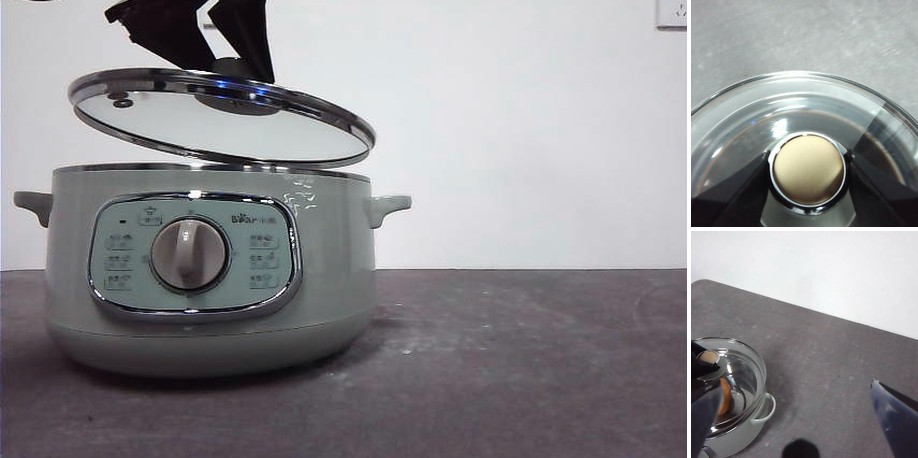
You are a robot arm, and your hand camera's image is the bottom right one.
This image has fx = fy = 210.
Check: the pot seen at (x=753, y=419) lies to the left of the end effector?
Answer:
Yes.
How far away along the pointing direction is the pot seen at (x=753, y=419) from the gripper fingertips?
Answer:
25 cm.
